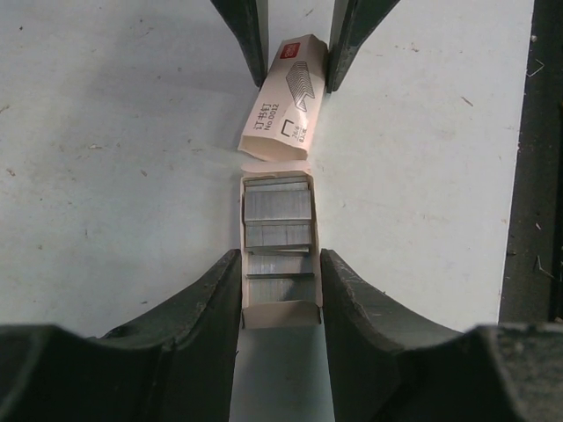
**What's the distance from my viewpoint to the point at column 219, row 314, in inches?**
roughly 3.6 inches

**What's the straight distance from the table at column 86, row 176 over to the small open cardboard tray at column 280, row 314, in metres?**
roughly 0.108 metres

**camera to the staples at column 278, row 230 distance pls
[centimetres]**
roughly 15.3 centimetres

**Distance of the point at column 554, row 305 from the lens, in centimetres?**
roughly 16.1 centimetres

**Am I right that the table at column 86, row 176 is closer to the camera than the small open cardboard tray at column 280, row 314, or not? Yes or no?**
no

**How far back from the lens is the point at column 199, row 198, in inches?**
roughly 6.6 inches

